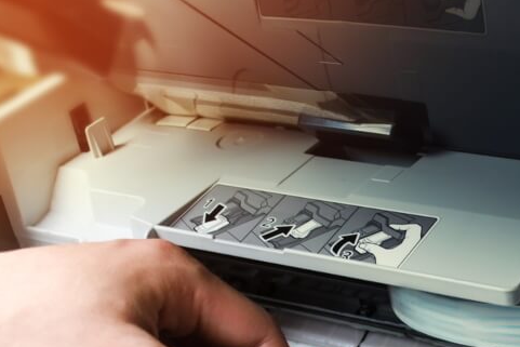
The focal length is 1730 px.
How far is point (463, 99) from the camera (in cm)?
84.1
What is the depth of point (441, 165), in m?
0.86
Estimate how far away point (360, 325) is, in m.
0.85
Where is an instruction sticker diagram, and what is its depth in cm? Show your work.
Position in the image: (305, 225)
Edges: (184, 212), (424, 238)
Apparent size = sqrt((424 - 184)**2 + (238 - 212)**2) = 241 px
Actual size ~ 11.5 cm
Distance = focal length * actual size / apparent size = 1730 * 11.5 / 241 = 82.6 cm
